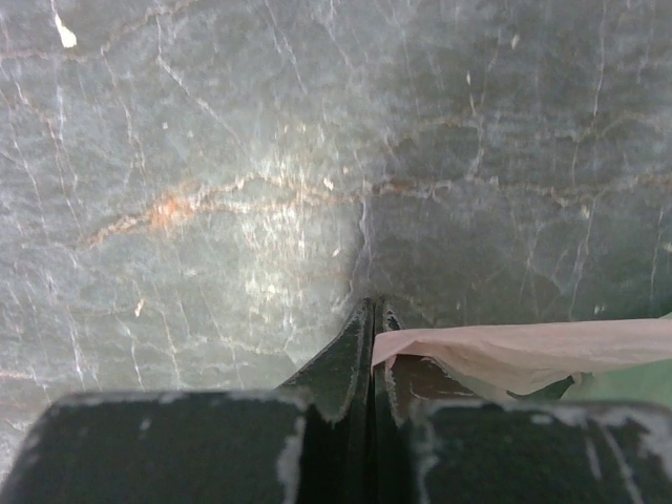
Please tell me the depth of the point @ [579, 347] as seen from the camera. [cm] 14.2 cm.
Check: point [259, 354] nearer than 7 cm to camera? No.
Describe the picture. A dark gripper pinches a thin, pale pink sheet of plastic-like material beside a pale green one, over a grey-green stone-like surface with light and rusty veins.
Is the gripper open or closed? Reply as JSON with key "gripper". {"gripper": "closed"}
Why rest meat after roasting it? Resting helps the meat keep more of its juices when it is cut.
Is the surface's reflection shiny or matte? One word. Shiny
